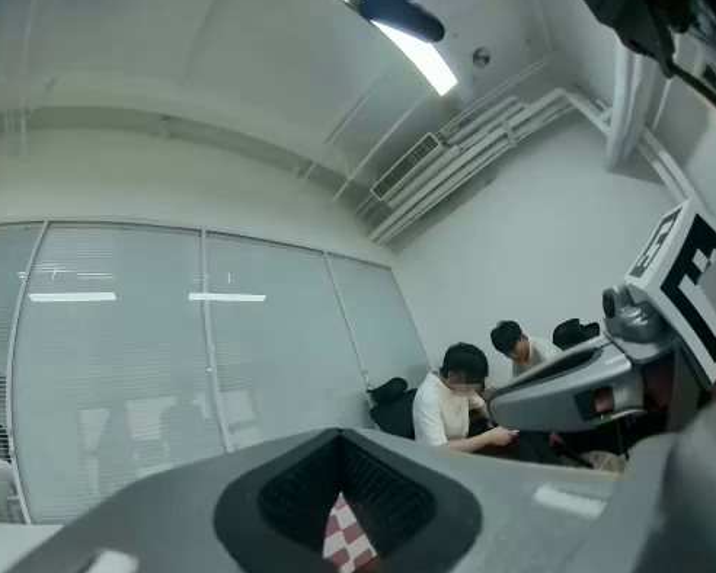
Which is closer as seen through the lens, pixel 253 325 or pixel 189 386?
pixel 189 386

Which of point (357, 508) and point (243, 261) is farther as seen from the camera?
point (243, 261)

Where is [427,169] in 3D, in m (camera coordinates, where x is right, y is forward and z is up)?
(0.753, 2.257, 1.274)

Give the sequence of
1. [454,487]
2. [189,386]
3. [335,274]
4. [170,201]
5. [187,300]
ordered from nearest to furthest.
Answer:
[454,487], [189,386], [187,300], [170,201], [335,274]

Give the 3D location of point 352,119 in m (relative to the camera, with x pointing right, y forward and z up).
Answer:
(-0.020, 2.108, 1.786)

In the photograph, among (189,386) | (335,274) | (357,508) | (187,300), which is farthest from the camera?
(335,274)

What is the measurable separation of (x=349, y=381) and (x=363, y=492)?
5.124 feet

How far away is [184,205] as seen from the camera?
1316mm

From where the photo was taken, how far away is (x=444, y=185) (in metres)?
2.31

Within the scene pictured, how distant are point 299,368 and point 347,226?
6.080ft

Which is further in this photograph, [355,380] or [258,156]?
[258,156]

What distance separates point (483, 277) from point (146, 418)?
9.344 ft

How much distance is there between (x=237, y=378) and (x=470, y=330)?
7.081ft

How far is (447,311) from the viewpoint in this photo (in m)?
2.36

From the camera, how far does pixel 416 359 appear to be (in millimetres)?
2207

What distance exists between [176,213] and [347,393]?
179.5 cm

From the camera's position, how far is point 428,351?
2.39 meters

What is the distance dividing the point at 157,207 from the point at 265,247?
857mm

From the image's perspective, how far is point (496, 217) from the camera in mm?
2228

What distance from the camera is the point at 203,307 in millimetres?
1083

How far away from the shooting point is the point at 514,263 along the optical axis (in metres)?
2.02

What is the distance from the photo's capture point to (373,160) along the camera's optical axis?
2.65 m

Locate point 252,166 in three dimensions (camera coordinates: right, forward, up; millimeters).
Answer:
(-1086, 2083, 1317)
